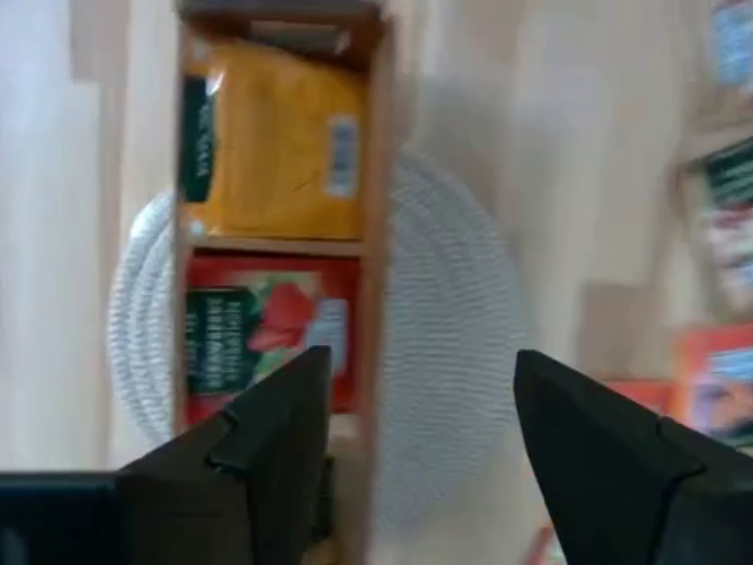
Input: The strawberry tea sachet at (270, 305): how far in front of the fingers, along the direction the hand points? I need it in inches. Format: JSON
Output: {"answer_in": 3.5}
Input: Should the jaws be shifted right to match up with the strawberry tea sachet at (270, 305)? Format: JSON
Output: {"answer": false}
